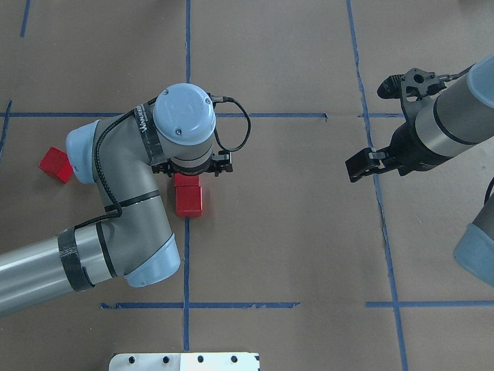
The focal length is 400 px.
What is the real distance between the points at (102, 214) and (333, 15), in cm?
72.8
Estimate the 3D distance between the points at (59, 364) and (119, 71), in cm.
61.6
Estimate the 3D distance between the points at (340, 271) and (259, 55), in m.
0.514
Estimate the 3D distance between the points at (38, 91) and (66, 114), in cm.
9.0
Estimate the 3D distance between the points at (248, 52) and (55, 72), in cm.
45.6
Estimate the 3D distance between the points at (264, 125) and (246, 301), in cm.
37.4
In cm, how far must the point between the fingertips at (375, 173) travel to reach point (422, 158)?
15.7
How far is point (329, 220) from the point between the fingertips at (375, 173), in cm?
16.3
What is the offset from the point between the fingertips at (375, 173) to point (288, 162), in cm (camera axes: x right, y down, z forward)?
-11.3, -2.0, 16.5
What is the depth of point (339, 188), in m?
0.843
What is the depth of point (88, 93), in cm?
91.8
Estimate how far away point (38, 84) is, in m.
0.924
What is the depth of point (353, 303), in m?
0.762
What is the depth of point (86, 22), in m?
0.984
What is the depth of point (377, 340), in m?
0.736
